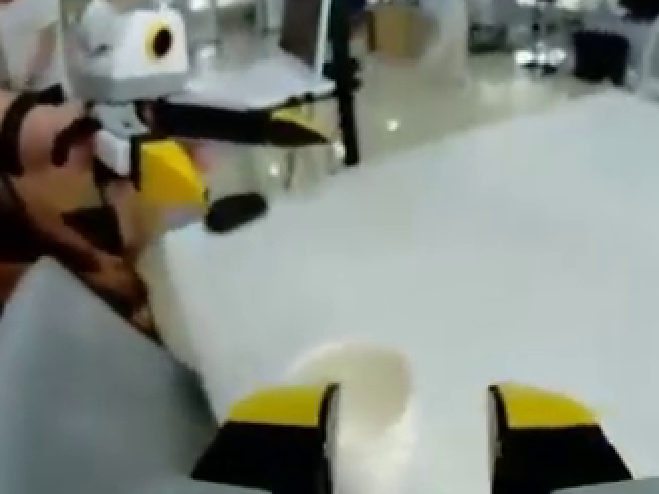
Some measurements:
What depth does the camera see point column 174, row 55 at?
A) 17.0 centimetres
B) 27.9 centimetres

B) 27.9 centimetres

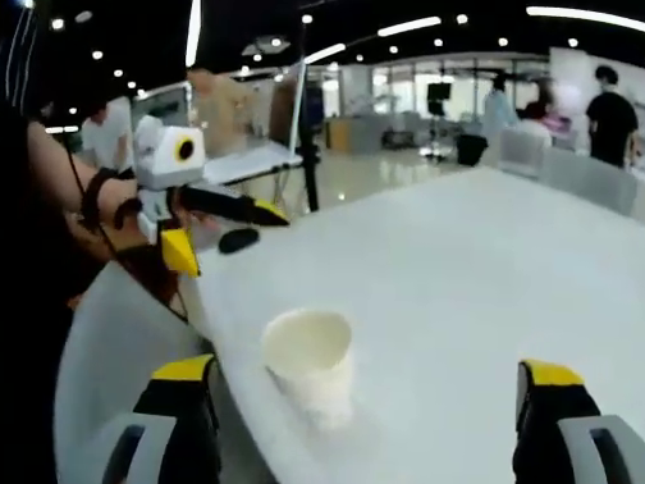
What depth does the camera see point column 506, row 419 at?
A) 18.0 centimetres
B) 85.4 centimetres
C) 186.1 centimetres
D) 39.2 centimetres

A) 18.0 centimetres

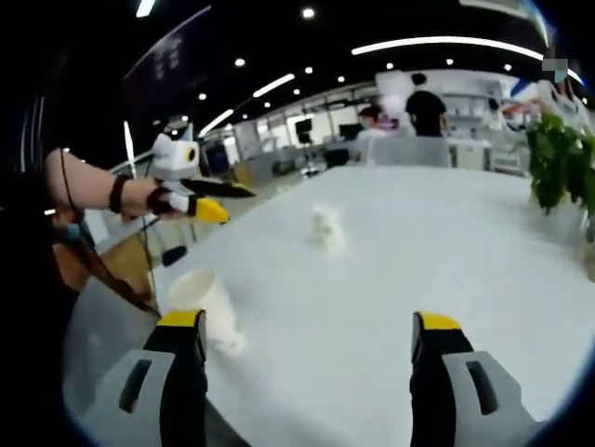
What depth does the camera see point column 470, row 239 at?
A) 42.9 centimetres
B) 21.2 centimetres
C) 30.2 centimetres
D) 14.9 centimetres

C) 30.2 centimetres

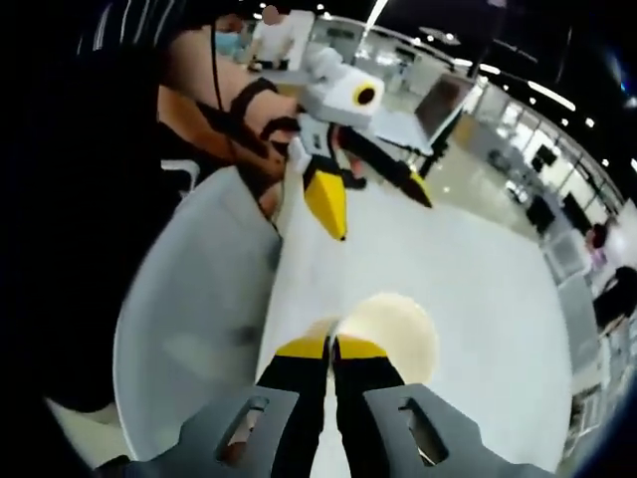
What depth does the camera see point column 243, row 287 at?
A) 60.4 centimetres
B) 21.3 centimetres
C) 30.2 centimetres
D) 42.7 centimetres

C) 30.2 centimetres

